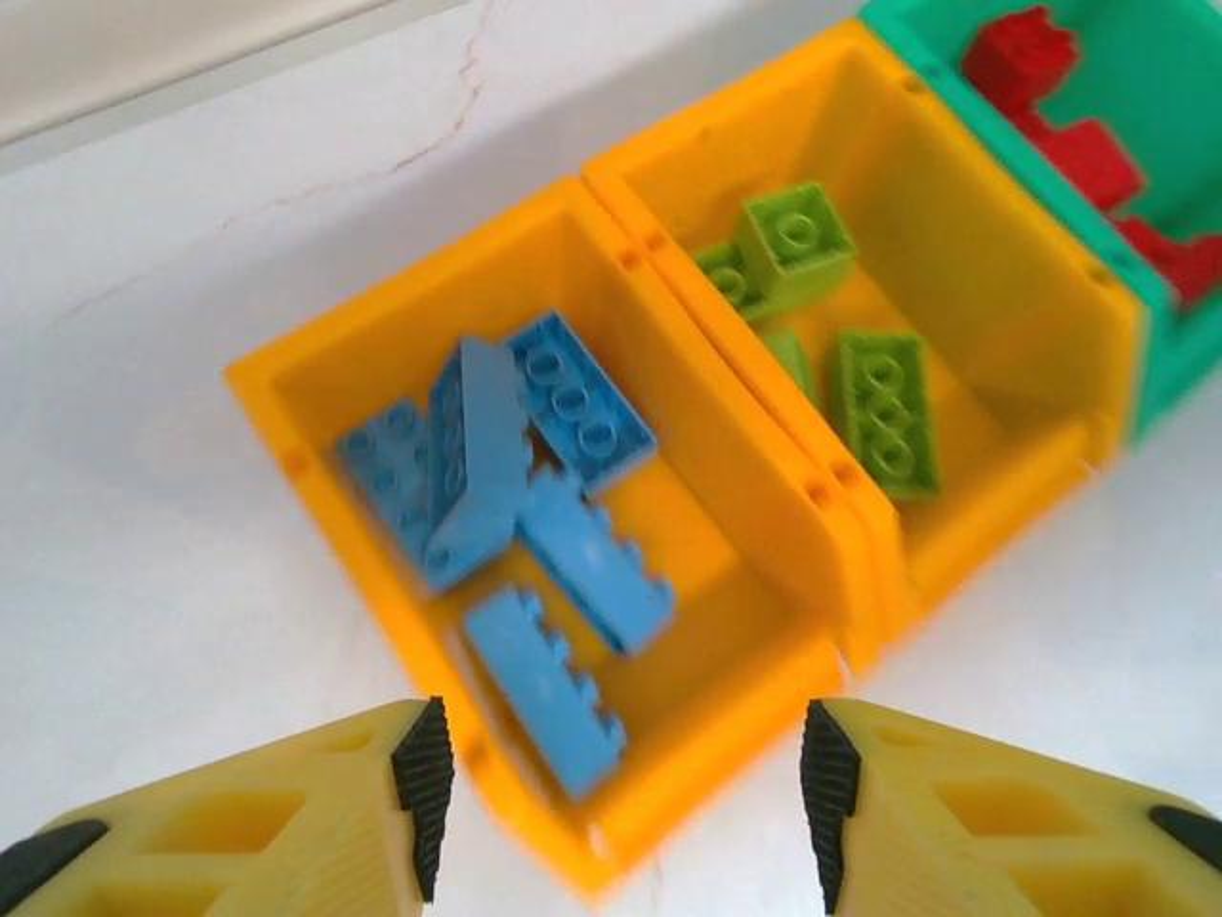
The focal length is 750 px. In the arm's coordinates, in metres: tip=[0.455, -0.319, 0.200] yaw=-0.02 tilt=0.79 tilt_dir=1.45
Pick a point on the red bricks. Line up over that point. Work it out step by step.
Red bricks: at (1072, 142)
Spot straight below the gripper: (576, 729)
Gap right in the image ≈ 0.182 m
Gap up in the image ≈ 0.205 m
Image right, in the arm's axes = (cos(yaw), sin(yaw)) = (cos(-0.02), sin(-0.02)) = (1.000, -0.020)
Image up, in the arm's axes = (-sin(yaw), cos(yaw)) = (0.020, 1.000)
Move = gap right · image right + gap up · image up = 0.182 · (1.000, -0.020) + 0.205 · (0.020, 1.000) = (0.186, 0.201) m
New position = tip + move = (0.455, -0.319) + (0.186, 0.201) = (0.641, -0.118) m
Length of the move = √(0.186² + 0.201²) = 0.274 m
Lined up to begin with (within 0.02 m)? 0.274 ≥ 0.02, so no
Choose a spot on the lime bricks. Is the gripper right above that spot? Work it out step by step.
Lime bricks: at (881, 405)
Spot straight below the gripper: (576, 729)
Gap right in the image ≈ 0.112 m
Gap up in the image ≈ 0.112 m
Image right, in the arm's axes = (cos(yaw), sin(yaw)) = (cos(-0.02), sin(-0.02)) = (1.000, -0.020)
Image up, in the arm's axes = (-sin(yaw), cos(yaw)) = (0.020, 1.000)
Move = gap right · image right + gap up · image up = 0.112 · (1.000, -0.020) + 0.112 · (0.020, 1.000) = (0.114, 0.110) m
New position = tip + move = (0.455, -0.319) + (0.114, 0.110) = (0.569, -0.209) m
Length of the move = √(0.114² + 0.110²) = 0.158 m
Lined up (within 0.02 m)? 0.158 ≥ 0.02, so no
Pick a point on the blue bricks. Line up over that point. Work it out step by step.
Blue bricks: at (516, 459)
Spot straight below the gripper: (576, 729)
Gap right in the image ≈ -0.021 m
Gap up in the image ≈ 0.079 m
Image right, in the arm's axes = (cos(yaw), sin(yaw)) = (cos(-0.02), sin(-0.02)) = (1.000, -0.020)
Image up, in the arm's axes = (-sin(yaw), cos(yaw)) = (0.020, 1.000)
Move = gap right · image right + gap up · image up = -0.021 · (1.000, -0.020) + 0.079 · (0.020, 1.000) = (-0.019, 0.079) m
New position = tip + move = (0.455, -0.319) + (-0.019, 0.079) = (0.436, -0.240) m
Length of the move = √((-0.019)² + 0.079²) = 0.081 m
Lined up to begin with (within 0.02 m)? 0.081 ≥ 0.02, so no
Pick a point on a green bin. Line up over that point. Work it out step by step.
Green bin: at (1171, 375)
Spot straight below the gripper: (576, 729)
Gap right in the image ≈ 0.215 m
Gap up in the image ≈ 0.119 m
Image right, in the arm's axes = (cos(yaw), sin(yaw)) = (cos(-0.02), sin(-0.02)) = (1.000, -0.020)
Image up, in the arm's axes = (-sin(yaw), cos(yaw)) = (0.020, 1.000)
Move = gap right · image right + gap up · image up = 0.215 · (1.000, -0.020) + 0.119 · (0.020, 1.000) = (0.217, 0.115) m
New position = tip + move = (0.455, -0.319) + (0.217, 0.115) = (0.672, -0.204) m
Length of the move = √(0.217² + 0.115²) = 0.246 m
Lined up to begin with (within 0.02 m)? 0.246 ≥ 0.02, so no
